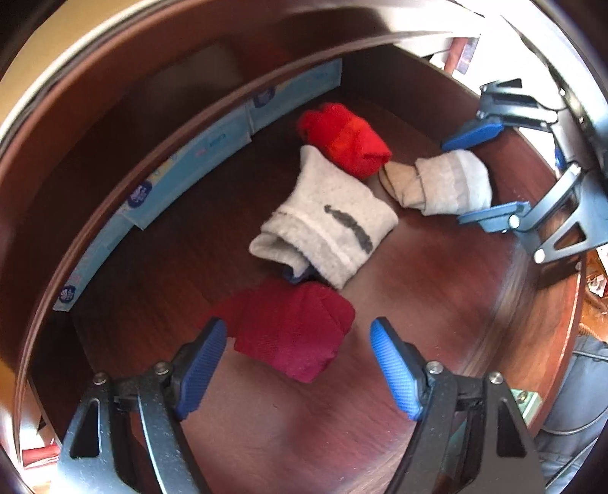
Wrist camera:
the spot at pixel <391, 273> distance from viewpoint (centimetres) = 17.0
nearest pick (the spot at pixel <183, 218>, the spot at pixel <357, 361>) = spot at pixel <357, 361>
depth at the spot at pixel <435, 329> (centimetres) = 15.7
